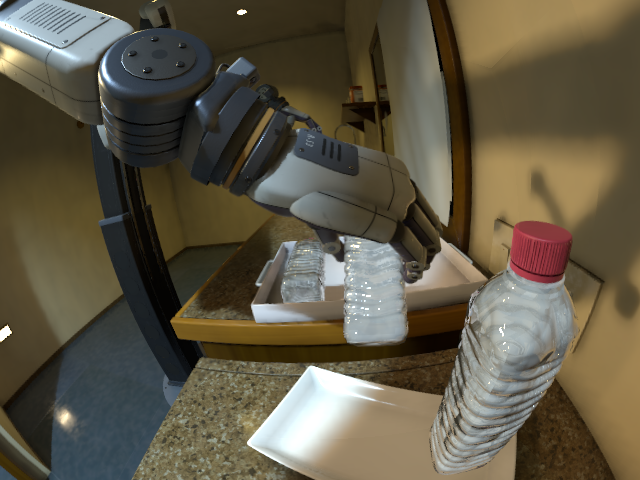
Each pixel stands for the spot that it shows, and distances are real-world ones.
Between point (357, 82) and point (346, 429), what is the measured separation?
245.5 centimetres

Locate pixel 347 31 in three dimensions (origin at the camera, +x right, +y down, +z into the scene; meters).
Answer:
(0.283, -2.146, 1.984)

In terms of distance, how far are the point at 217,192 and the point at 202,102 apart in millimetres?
3187

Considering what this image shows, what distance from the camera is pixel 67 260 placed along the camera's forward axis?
4.474 ft

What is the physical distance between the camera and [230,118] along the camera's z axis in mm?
112

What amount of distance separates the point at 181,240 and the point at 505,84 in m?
3.670

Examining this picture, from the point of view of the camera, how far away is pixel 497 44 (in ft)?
0.721

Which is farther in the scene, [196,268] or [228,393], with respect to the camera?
[196,268]

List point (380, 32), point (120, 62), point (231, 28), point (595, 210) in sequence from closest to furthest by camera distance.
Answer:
point (120, 62)
point (595, 210)
point (380, 32)
point (231, 28)

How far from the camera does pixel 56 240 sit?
1.257 m

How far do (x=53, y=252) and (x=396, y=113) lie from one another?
2.504 meters

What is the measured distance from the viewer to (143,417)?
0.803m

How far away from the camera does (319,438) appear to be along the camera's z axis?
7.55 inches

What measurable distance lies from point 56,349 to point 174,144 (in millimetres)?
2392

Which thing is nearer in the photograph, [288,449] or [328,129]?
[288,449]

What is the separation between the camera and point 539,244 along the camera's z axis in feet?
0.251

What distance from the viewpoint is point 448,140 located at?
44.4cm

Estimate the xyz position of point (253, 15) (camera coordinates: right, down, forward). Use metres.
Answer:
(-0.630, -2.128, 1.680)

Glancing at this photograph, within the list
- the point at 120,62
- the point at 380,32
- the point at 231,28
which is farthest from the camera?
the point at 231,28

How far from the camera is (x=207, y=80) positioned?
0.105m

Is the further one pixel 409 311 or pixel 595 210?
pixel 409 311

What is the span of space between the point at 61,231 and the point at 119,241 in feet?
5.650

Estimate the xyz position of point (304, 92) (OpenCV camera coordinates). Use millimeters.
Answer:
(-175, -1666, 2530)
